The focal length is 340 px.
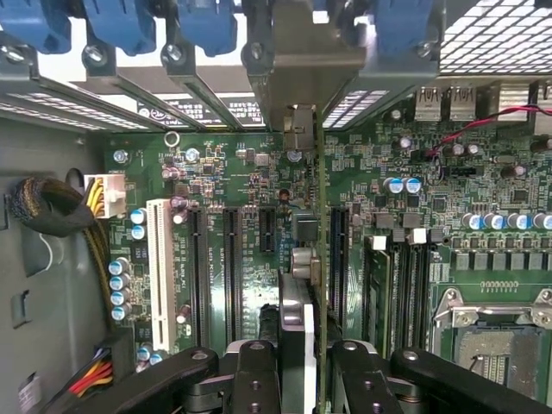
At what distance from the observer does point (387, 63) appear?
82 mm

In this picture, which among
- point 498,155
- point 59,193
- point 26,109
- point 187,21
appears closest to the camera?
point 187,21

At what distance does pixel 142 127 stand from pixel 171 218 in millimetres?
52

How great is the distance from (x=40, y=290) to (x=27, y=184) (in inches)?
1.99

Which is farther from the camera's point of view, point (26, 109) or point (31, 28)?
point (26, 109)

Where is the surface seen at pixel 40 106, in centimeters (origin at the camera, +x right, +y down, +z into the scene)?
(-8.3, -3.7, 11.8)

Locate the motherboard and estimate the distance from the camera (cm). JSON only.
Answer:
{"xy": [251, 180], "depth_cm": 19.4}

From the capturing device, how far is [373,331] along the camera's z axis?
7.75 inches

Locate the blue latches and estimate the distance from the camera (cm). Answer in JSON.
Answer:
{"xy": [208, 22], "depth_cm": 7.2}

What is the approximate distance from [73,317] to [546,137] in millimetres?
271

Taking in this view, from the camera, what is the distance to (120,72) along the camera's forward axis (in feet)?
0.29

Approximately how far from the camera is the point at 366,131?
190 mm

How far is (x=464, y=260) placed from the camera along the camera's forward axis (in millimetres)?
188

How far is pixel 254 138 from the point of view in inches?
7.54

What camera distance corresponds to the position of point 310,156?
0.624 feet

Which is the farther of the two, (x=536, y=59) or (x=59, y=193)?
(x=59, y=193)

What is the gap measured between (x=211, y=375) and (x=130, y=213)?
12.8 centimetres

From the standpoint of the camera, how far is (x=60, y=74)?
90 millimetres

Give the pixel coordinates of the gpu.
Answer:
(321, 223)

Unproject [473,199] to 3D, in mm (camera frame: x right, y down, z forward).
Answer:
(113, -6, 193)
